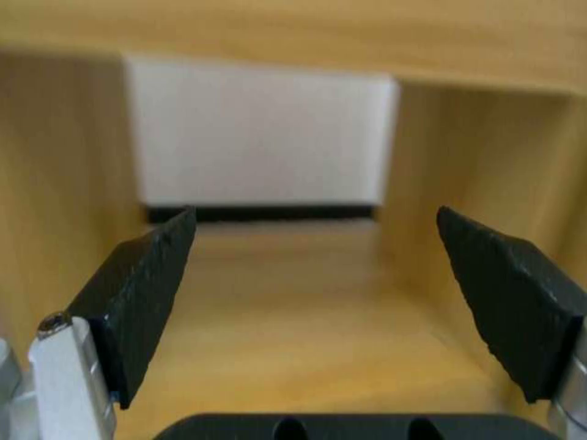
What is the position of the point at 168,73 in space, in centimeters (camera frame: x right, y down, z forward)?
(-32.2, -27.8, 76.7)

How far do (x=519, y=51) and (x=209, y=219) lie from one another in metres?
0.81

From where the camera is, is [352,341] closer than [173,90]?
Yes

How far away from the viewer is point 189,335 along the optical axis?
0.46m

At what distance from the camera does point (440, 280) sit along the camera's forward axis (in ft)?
1.69

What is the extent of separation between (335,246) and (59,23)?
567 millimetres

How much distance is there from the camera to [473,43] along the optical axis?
25.3 cm

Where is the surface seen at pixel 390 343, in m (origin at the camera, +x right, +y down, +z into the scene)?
(0.156, 0.151, 0.475)

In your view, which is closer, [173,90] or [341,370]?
[341,370]

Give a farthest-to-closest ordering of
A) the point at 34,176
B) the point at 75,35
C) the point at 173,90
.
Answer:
the point at 173,90 > the point at 34,176 > the point at 75,35

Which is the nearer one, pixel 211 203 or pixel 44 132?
pixel 44 132

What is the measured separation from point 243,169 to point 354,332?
1.733 feet

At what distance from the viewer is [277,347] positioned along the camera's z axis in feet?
1.50

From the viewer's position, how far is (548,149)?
1.133 ft

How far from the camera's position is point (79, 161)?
13.94 inches

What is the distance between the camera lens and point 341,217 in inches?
38.87

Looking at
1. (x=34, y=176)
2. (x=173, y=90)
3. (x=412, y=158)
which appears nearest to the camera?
(x=34, y=176)

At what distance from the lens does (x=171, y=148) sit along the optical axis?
82.8 centimetres

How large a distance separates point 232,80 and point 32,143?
1.884ft

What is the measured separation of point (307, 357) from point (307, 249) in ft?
0.80

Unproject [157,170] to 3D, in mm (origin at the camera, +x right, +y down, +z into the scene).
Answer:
(-384, -99, 842)

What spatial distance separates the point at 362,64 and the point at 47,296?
0.34m

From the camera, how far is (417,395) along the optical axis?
1.340ft
